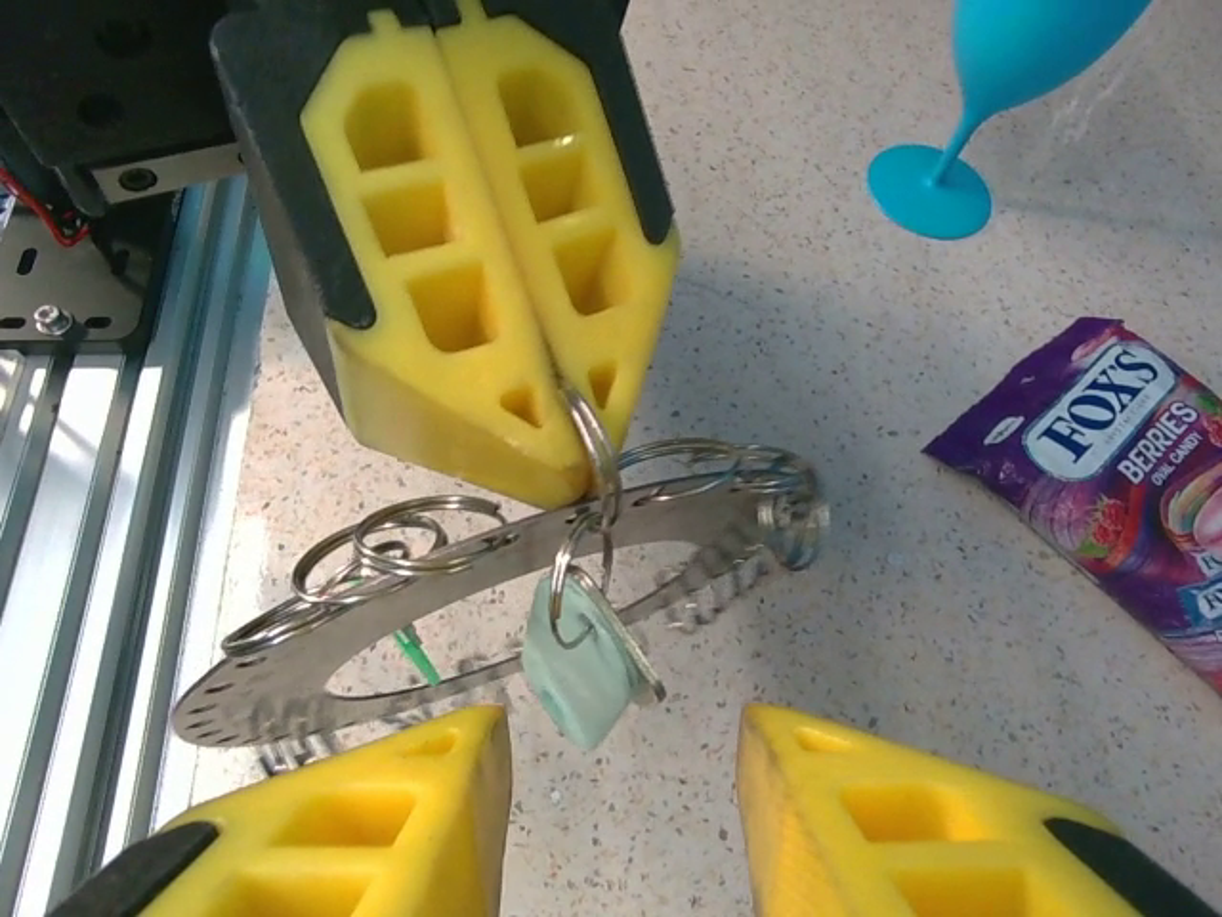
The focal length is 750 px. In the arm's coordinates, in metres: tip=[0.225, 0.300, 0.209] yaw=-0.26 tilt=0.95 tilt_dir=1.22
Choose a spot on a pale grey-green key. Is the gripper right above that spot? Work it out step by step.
Pale grey-green key: pixel (577, 682)
Going straight down, the gripper lands at: (553, 820)
Error right in the image ~ -0.005 m, ignoring height (the point only appears right of the landing spot because of the viewpoint)
Error up in the image ~ 0.013 m
Image right, in the arm's axes = (cos(yaw), sin(yaw)) = (cos(-0.26), sin(-0.26)) = (0.966, -0.257)
Image up, in the arm's axes = (-sin(yaw), cos(yaw)) = (0.257, 0.966)
Move = error right * image right + error up * image up = -0.005 * (0.966, -0.257) + 0.013 * (0.257, 0.966) = (-0.001, 0.014) m
Target = tip + move = (0.225, 0.300) + (-0.001, 0.014) = (0.224, 0.314) m
Length of the move = sqrt((-0.001)**2 + 0.014**2) = 0.014 m
Lined up (within 0.02 m)? 0.014 < 0.02, so yes
